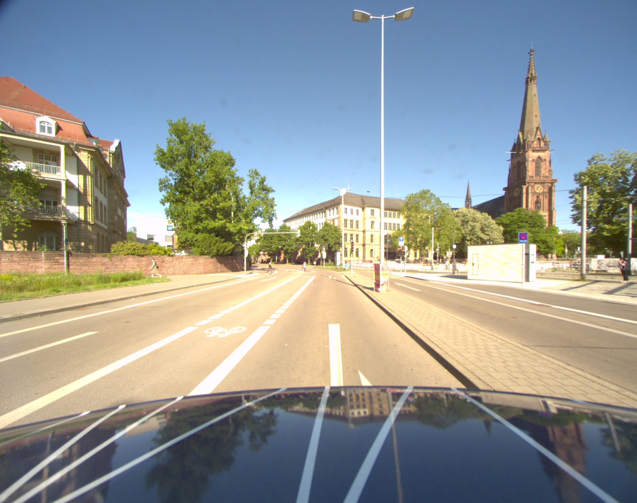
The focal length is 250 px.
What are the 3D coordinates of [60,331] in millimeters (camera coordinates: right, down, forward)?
(-6841, 2151, 6723)

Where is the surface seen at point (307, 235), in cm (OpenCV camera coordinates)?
(-324, -510, 7909)

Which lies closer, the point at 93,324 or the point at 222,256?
the point at 93,324

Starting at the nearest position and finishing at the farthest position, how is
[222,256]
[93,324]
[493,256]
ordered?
[93,324] < [493,256] < [222,256]

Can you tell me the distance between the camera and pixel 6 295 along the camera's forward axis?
36.7 feet

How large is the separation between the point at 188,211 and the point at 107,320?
32359mm

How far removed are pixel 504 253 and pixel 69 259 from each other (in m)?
34.4

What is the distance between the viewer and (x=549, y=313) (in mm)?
7602

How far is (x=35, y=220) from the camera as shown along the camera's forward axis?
2873 centimetres

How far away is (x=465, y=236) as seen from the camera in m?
69.8

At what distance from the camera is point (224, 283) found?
66.7 feet

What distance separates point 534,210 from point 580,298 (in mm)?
90144

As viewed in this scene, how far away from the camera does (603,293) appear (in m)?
12.2

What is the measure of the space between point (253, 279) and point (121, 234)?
134ft

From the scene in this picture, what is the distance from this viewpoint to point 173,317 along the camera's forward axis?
806cm

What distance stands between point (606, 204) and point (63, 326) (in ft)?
211

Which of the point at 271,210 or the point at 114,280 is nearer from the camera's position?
the point at 114,280

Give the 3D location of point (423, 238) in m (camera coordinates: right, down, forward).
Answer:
(26.62, -3.22, 61.03)

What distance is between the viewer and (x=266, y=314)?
7923mm

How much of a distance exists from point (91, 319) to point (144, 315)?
1.41 metres

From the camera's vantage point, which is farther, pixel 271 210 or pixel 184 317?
pixel 271 210

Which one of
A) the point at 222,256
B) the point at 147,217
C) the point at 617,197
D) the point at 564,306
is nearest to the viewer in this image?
the point at 564,306

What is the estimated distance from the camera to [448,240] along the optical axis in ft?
199
